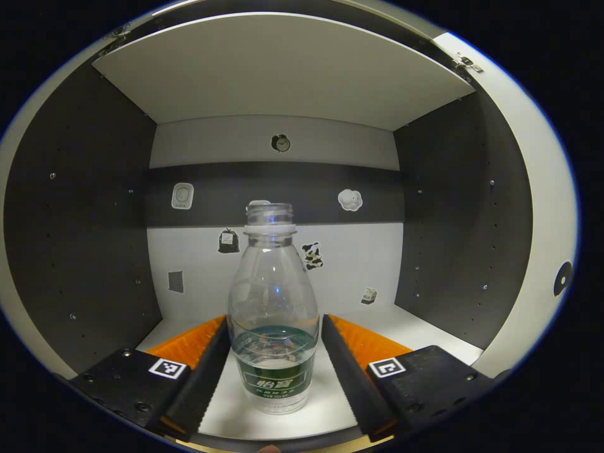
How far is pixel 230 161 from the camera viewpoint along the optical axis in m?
0.302

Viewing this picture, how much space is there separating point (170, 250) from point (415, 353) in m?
0.351

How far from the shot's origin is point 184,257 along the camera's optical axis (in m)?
0.288

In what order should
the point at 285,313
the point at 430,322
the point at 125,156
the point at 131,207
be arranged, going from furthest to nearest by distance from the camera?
the point at 430,322 > the point at 131,207 > the point at 125,156 > the point at 285,313

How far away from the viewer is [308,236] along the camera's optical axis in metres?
0.337

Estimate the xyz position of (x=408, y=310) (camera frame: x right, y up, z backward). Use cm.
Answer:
(23.2, -19.7, -34.9)

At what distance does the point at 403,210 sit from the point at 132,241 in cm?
50.2

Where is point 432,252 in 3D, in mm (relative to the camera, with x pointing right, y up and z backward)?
(238, -51, -306)

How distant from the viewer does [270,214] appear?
11.4 centimetres

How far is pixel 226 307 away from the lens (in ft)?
1.019

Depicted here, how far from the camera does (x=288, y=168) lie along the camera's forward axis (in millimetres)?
325

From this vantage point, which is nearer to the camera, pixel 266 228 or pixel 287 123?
pixel 266 228

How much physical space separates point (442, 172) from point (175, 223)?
0.459 m

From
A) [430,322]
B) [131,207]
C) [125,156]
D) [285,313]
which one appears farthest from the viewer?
[430,322]

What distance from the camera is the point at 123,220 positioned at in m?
0.202

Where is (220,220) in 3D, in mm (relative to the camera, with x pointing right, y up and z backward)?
(-129, 11, -301)

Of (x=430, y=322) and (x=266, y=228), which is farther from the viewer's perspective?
(x=430, y=322)

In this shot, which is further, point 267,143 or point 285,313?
point 267,143

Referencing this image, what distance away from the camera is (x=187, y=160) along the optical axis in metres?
0.282

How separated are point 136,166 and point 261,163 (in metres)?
0.212

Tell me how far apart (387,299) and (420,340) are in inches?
6.25

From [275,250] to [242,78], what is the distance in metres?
0.269

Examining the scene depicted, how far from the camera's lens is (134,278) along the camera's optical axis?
21.8cm
